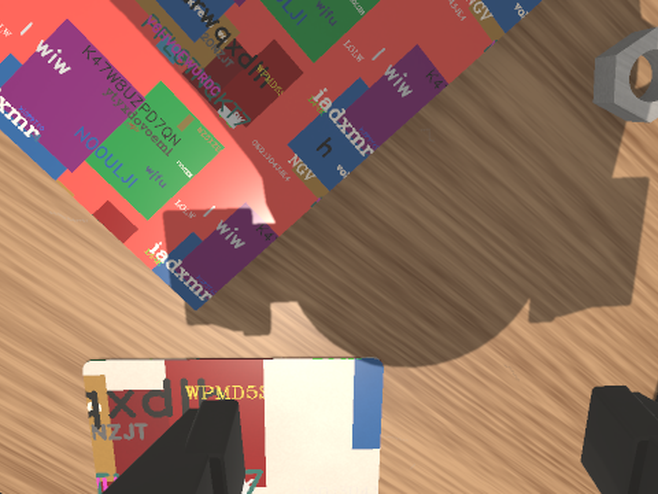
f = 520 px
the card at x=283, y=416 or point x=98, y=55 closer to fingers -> Of the card at x=283, y=416 and point x=98, y=55, the fingers are closer to the card at x=283, y=416.
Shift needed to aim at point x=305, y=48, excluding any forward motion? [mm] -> To line the gripper up with point x=305, y=48, it should move 22 mm to the left and 76 mm up.
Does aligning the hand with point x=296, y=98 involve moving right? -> no
